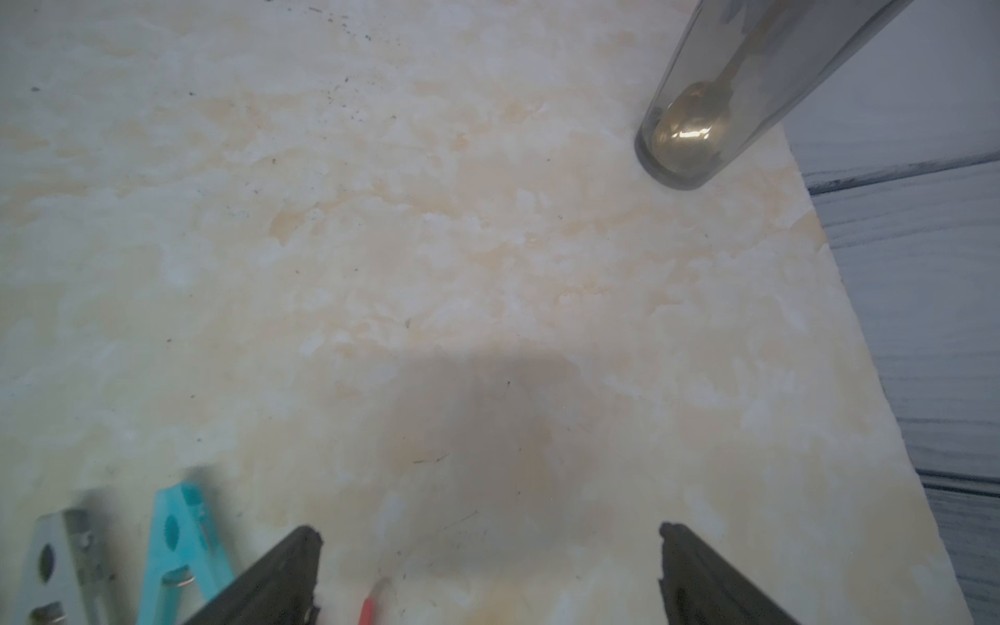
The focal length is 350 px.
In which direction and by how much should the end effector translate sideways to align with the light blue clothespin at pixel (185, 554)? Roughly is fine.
4 inches left

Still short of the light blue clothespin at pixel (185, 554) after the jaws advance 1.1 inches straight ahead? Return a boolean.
false

